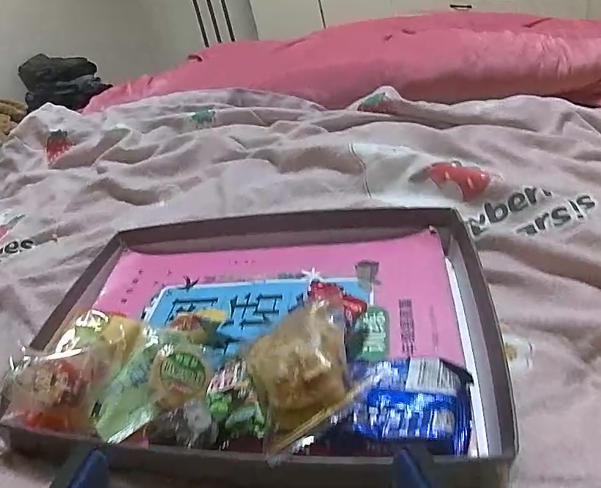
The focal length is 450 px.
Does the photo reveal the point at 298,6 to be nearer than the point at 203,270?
No

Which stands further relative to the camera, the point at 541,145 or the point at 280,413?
the point at 541,145

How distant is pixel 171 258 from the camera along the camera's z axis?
0.392 m

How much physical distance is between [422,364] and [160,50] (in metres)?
3.617

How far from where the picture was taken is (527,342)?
254 millimetres

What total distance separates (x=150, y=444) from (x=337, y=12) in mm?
2651

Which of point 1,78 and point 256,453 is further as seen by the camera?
point 1,78

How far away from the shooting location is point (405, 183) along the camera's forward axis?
43.2 centimetres

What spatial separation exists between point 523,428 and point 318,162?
13.81 inches

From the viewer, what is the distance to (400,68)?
69.6 centimetres

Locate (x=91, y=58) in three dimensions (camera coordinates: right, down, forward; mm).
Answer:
(-1267, -1251, 2488)

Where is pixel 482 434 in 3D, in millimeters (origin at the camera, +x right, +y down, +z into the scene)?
(94, 91, 199)

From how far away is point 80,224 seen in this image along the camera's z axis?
18.46 inches

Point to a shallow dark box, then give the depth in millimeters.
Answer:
(495, 331), 231 millimeters

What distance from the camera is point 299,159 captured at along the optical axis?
497mm

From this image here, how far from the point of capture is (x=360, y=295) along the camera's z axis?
0.315m

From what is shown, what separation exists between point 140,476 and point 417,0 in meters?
2.690

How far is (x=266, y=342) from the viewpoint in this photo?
0.221 meters
